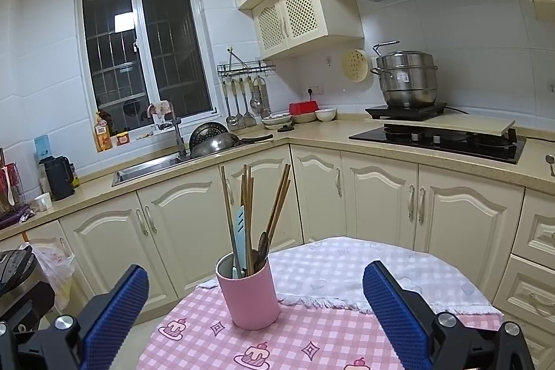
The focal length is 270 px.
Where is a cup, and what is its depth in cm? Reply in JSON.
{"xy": [250, 297], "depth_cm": 36.6}
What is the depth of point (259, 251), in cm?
39.0
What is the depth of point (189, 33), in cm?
171.2
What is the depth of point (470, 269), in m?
0.69
